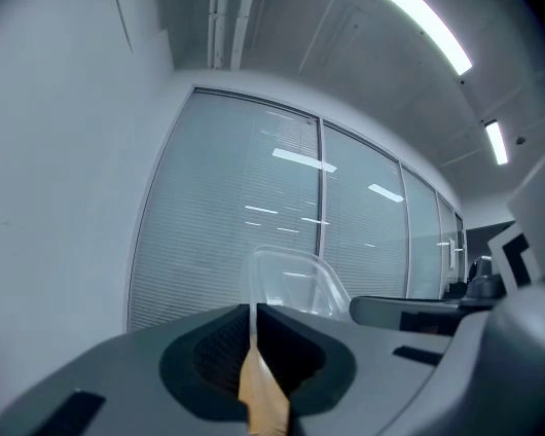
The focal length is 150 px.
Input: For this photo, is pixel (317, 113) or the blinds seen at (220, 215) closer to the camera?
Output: blinds seen at (220, 215)
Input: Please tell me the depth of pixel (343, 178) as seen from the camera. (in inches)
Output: 44.8
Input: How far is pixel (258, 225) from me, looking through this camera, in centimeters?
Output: 85.4
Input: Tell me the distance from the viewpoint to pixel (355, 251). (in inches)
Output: 41.0
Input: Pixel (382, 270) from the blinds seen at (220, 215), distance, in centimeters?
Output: 129.2
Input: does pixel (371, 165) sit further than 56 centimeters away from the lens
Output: yes
